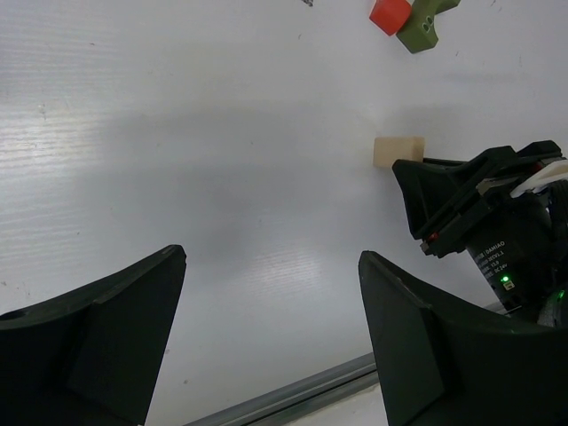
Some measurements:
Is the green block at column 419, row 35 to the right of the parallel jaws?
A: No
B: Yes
B
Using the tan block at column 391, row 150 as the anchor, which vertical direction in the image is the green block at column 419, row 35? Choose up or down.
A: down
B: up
B
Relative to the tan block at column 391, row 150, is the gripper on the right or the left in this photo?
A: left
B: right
A
